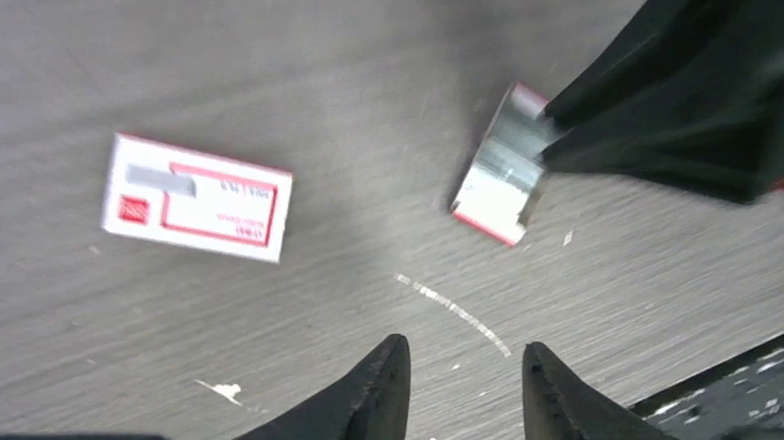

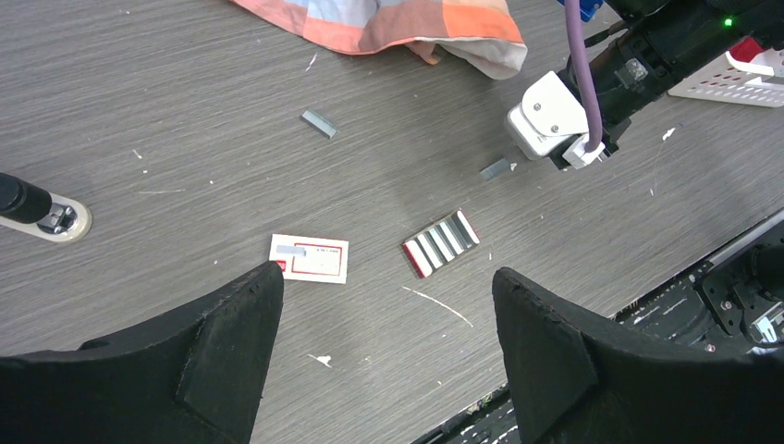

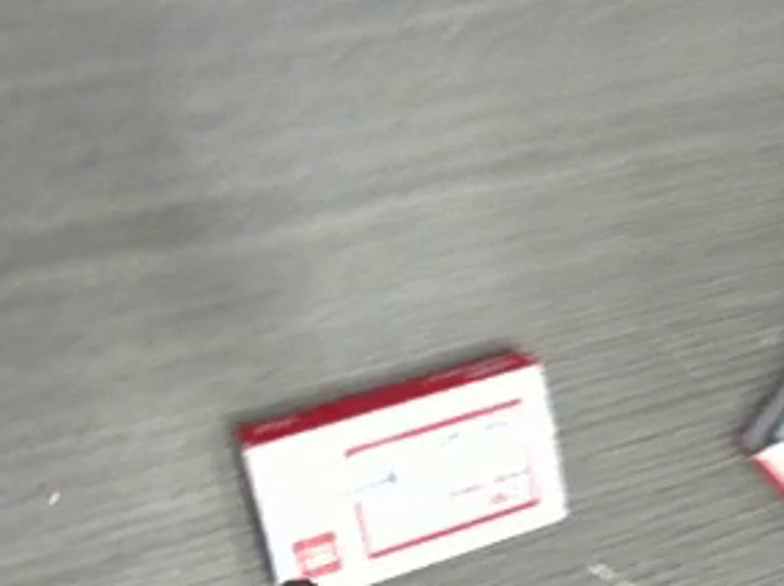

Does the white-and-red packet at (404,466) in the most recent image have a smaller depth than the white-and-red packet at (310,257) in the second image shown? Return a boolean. True
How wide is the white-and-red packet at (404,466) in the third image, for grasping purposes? About 42 mm.
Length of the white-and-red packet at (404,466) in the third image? About 70 mm.
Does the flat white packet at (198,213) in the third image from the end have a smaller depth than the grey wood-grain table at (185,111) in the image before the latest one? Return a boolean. True
